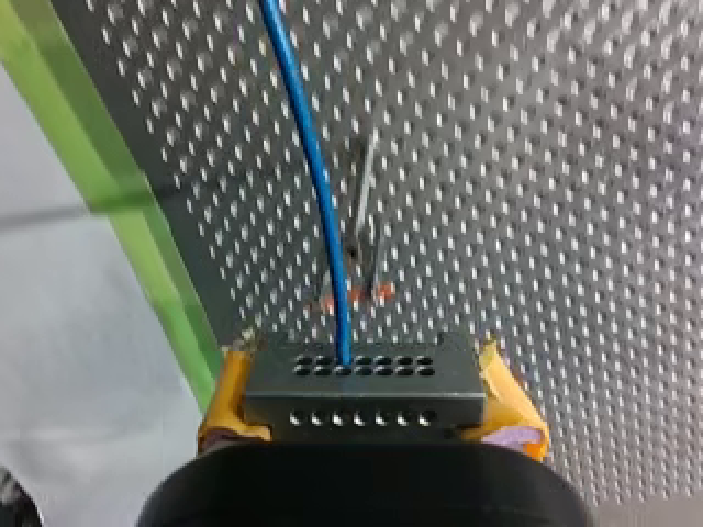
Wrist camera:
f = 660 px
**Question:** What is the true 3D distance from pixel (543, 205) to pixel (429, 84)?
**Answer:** 112 mm

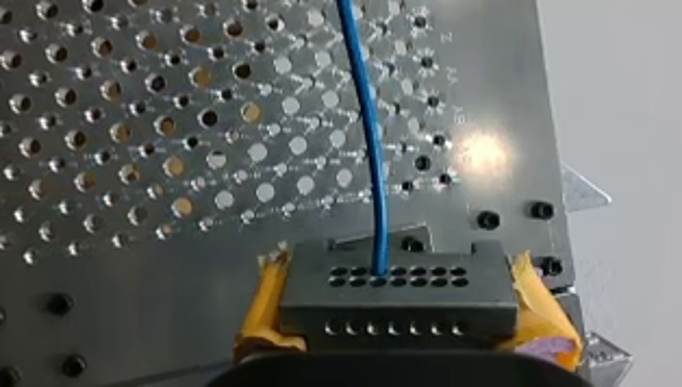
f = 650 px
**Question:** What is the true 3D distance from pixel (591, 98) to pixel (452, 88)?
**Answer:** 86 mm

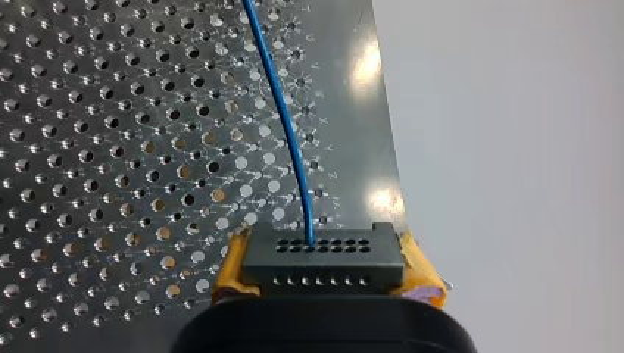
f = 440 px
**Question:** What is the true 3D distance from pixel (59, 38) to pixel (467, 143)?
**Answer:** 301 mm

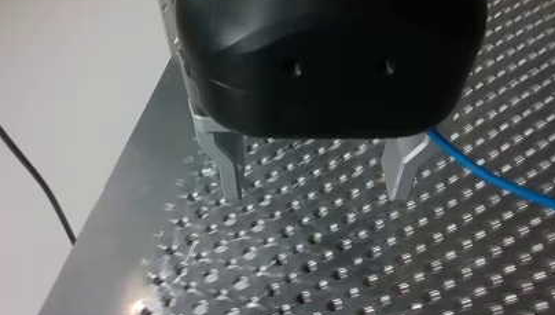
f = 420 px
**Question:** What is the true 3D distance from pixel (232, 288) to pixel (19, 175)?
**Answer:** 190 mm

